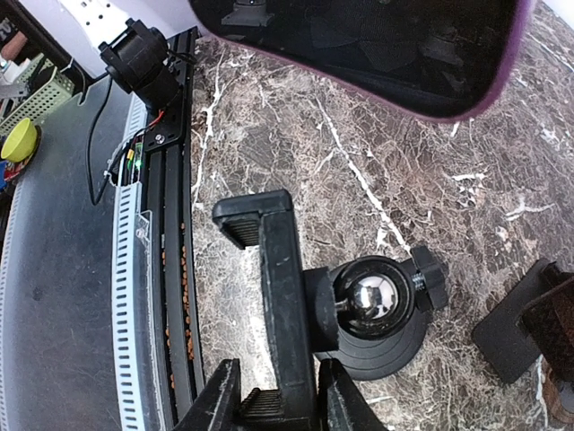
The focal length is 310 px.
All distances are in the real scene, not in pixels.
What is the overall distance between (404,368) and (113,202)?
1.383 feet

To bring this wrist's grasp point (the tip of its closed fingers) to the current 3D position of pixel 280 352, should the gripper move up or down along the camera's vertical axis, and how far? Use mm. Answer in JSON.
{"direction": "up", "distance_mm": 17}

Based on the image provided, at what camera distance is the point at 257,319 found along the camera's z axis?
293 mm

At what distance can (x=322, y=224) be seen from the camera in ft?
1.023

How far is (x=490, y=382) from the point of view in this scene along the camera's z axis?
8.20 inches

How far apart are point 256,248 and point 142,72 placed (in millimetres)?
273

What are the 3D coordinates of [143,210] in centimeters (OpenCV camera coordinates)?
(-18.0, -0.8, 38.4)

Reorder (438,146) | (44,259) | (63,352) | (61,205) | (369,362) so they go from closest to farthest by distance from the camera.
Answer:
(369,362)
(438,146)
(63,352)
(44,259)
(61,205)

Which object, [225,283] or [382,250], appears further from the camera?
[225,283]

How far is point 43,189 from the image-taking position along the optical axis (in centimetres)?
48.5

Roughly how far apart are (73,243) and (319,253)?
37.0 cm

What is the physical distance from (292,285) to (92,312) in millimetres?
384

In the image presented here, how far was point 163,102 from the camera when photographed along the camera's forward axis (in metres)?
0.425

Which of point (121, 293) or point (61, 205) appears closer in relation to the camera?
point (121, 293)

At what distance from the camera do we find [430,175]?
29.8 cm

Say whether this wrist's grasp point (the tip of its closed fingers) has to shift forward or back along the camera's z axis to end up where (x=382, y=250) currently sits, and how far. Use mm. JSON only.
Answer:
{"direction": "forward", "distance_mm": 191}

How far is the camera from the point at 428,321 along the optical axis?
0.803 feet

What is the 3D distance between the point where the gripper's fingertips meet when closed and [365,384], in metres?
0.197

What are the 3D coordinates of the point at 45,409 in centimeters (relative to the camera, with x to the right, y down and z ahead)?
(-35.8, 29.6, 31.1)

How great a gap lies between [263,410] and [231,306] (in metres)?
0.237

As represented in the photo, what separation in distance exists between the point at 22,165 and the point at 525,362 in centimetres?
91.4

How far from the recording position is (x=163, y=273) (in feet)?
1.138

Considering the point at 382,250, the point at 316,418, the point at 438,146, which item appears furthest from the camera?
the point at 438,146

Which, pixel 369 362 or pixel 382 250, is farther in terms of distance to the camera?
pixel 382 250

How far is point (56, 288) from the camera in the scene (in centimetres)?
38.2

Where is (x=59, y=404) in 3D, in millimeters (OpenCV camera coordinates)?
(-317, 272, 309)

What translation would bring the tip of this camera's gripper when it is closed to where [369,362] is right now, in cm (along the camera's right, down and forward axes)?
(7.9, 7.5, 14.7)
